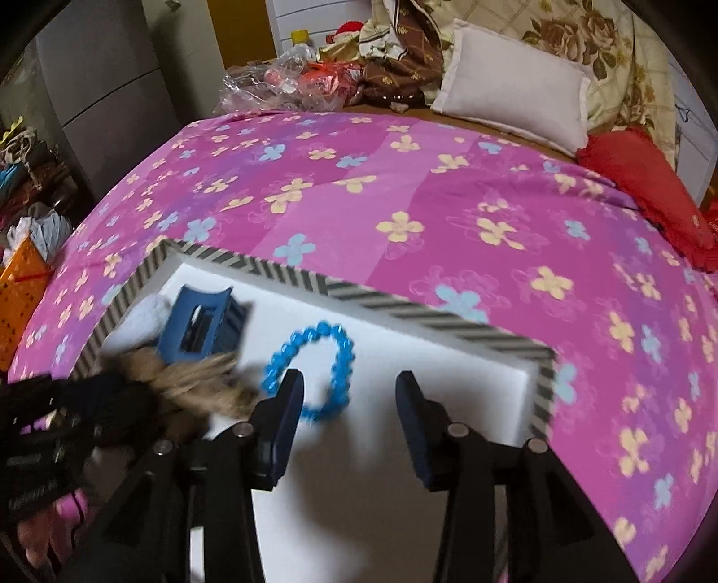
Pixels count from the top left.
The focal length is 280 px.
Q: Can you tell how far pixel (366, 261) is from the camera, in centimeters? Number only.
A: 22.3
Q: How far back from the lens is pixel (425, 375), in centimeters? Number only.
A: 15.9
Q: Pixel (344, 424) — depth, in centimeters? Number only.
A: 14.9
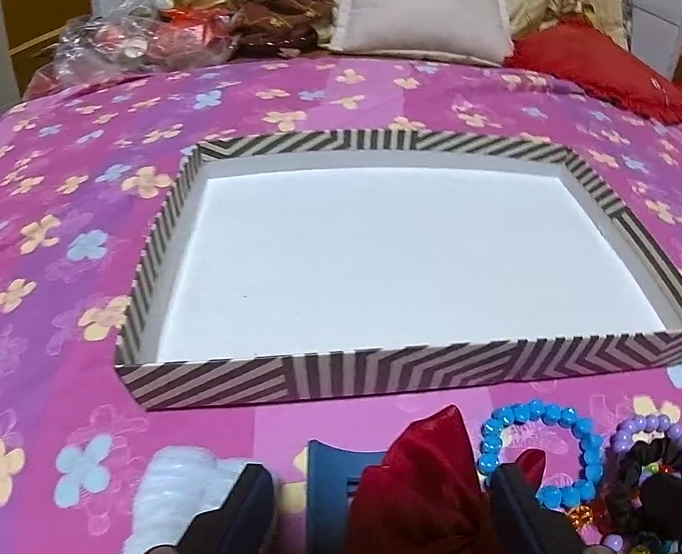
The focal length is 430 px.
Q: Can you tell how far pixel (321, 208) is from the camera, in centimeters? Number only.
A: 31.7
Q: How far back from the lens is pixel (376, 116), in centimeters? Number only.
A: 45.7
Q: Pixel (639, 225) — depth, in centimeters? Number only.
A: 26.4
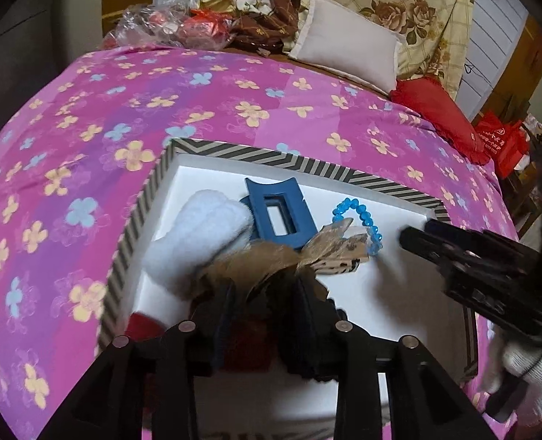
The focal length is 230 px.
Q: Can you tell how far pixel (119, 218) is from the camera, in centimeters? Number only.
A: 17.2
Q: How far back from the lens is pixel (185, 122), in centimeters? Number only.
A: 26.0
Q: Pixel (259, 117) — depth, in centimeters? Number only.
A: 28.0
